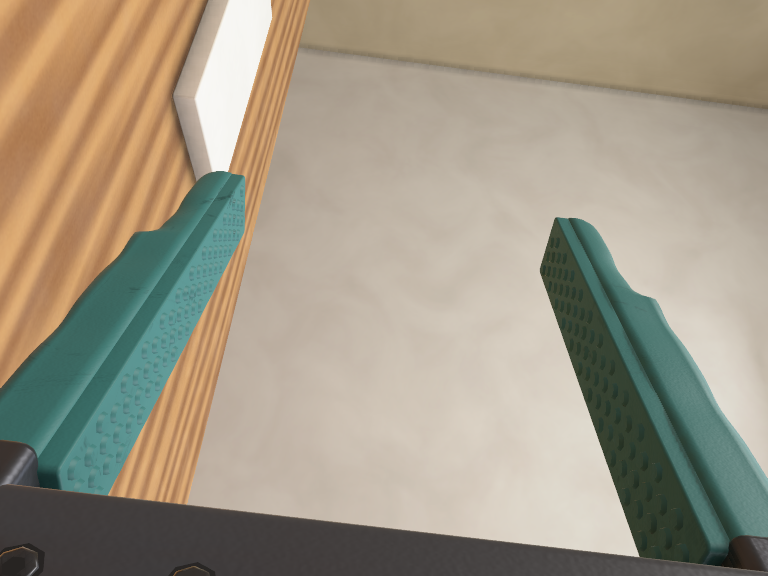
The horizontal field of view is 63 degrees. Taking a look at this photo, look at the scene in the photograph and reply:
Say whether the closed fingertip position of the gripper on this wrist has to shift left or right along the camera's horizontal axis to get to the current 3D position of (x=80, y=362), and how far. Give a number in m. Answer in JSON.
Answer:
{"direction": "left", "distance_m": 0.048}

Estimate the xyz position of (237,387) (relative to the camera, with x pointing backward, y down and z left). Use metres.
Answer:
(-2.284, 0.364, 0.536)

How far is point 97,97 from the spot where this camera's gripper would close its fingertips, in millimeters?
474

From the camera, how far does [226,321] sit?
1.15 meters

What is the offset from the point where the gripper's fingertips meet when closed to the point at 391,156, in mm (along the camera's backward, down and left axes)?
(-2725, -592, -31)

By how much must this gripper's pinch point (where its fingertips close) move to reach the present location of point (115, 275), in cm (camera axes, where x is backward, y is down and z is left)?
(5.4, 1.5, 5.2)

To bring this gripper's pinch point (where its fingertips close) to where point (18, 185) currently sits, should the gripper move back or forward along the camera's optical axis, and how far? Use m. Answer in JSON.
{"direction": "forward", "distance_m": 0.272}

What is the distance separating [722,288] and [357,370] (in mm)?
1612

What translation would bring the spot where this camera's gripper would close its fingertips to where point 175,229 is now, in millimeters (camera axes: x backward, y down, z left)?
(37, 5, 47)

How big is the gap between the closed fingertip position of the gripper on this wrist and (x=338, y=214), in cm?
256.3

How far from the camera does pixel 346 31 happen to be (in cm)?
309.6

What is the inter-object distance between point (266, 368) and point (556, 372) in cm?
110.9

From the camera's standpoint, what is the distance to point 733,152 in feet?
10.12

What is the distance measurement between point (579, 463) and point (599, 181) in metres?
1.35

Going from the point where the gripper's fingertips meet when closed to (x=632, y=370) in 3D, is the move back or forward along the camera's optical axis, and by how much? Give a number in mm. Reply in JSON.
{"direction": "back", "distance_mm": 58}

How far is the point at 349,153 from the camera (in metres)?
2.88

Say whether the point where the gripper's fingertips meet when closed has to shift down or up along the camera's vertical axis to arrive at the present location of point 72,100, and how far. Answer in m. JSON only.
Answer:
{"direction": "up", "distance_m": 0.133}

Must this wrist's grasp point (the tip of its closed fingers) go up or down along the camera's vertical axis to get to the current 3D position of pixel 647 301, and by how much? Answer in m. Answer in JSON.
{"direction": "down", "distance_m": 0.020}

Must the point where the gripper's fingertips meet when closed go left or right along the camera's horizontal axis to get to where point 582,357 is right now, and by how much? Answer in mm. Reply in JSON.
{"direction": "right", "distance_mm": 38}

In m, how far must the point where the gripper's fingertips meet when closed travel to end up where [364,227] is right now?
2.53
